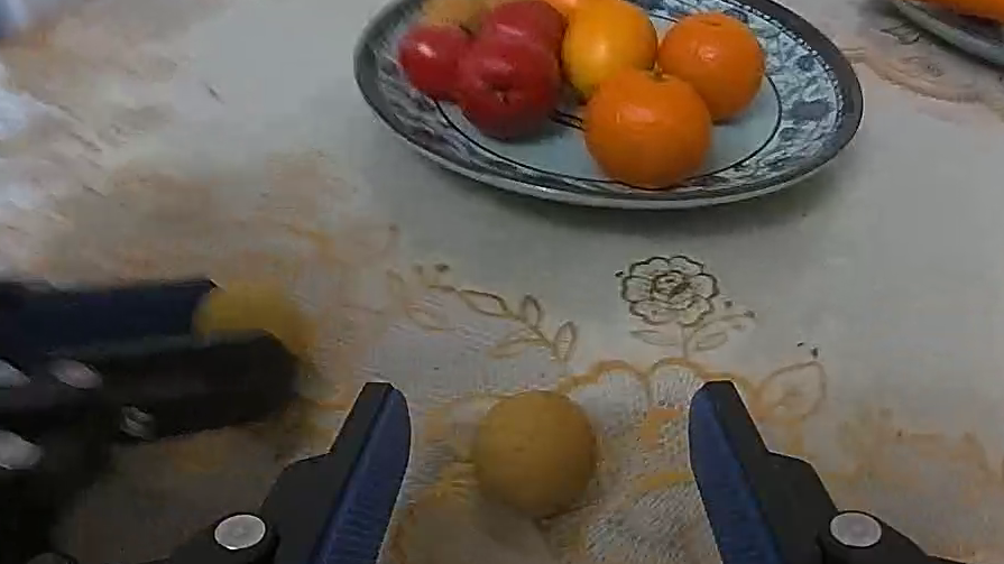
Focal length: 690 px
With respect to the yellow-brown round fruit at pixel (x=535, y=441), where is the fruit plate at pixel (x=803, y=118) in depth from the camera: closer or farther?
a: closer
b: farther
b
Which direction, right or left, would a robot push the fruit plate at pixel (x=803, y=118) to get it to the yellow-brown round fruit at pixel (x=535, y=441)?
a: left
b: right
a
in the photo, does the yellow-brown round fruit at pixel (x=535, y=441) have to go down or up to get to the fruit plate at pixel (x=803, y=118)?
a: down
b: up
b
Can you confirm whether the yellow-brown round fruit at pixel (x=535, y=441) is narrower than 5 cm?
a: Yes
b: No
a
